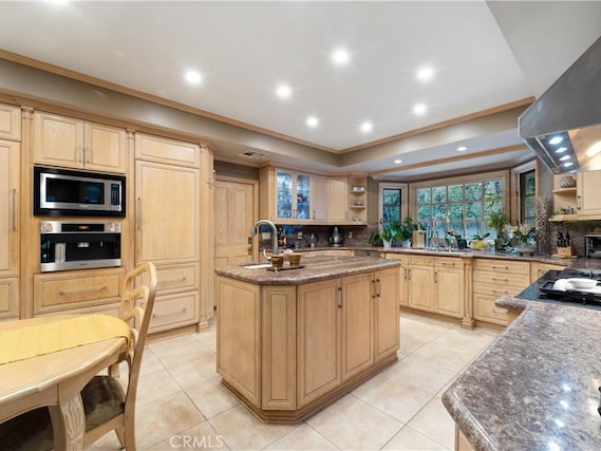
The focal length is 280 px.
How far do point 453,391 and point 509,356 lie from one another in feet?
0.88

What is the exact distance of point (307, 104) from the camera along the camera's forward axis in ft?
9.67

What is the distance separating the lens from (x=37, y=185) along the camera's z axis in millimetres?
2506

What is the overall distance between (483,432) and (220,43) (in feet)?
8.05

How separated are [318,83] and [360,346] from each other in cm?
232

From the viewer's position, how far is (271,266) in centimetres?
222

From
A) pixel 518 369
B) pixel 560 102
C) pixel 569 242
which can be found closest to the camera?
pixel 518 369

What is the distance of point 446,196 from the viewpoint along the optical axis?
4.80 m

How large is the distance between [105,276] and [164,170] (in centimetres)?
123

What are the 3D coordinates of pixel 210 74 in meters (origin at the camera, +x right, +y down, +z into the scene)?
(-0.77, -1.30, 2.44)

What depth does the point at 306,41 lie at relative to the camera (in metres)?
1.98

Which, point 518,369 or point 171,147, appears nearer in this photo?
point 518,369

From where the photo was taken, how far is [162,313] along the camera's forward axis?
3142 millimetres

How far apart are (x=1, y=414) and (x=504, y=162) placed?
17.2ft

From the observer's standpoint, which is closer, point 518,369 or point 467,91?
point 518,369

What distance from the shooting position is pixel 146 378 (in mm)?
2372

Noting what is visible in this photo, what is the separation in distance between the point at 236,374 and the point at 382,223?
4.00 meters

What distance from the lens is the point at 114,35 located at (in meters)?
2.00

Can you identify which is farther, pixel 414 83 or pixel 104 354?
pixel 414 83

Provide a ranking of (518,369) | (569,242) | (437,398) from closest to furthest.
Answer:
(518,369), (437,398), (569,242)

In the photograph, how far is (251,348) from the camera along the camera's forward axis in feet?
6.16

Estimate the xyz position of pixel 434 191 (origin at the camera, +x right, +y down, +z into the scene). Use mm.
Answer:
(2454, -616, 4958)

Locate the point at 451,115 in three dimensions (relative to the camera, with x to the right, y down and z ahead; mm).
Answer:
(1735, -1257, 3106)
